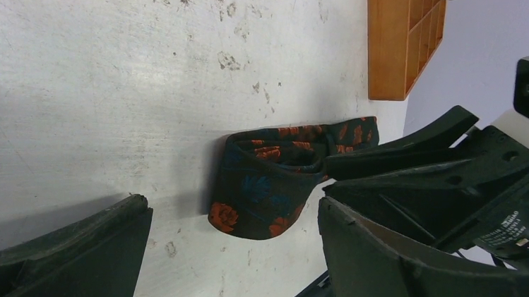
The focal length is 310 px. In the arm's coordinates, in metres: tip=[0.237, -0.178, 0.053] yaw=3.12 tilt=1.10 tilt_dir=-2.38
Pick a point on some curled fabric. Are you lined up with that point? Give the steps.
Curled fabric: at (272, 166)
Where the gripper would land if it went straight down: (170, 186)
Gap right in the picture ≈ 0.042 m
Gap up in the picture ≈ 0.010 m
Picture right, in the arm's axes = (cos(yaw), sin(yaw)) = (cos(3.12), sin(3.12)) = (-1.000, 0.022)
Picture up, in the arm's axes = (-sin(yaw), cos(yaw)) = (-0.022, -1.000)
Move = gap right · picture right + gap up · picture up = 0.042 · (-1.000, 0.022) + 0.010 · (-0.022, -1.000) = (-0.042, -0.009) m
Target = tip + move = (0.237, -0.178) + (-0.042, -0.009) = (0.195, -0.187) m
Distance to move = √((-0.042)² + (-0.009)²) = 0.043 m
Lined up (within 0.02 m)? 0.043 ≥ 0.02, so no
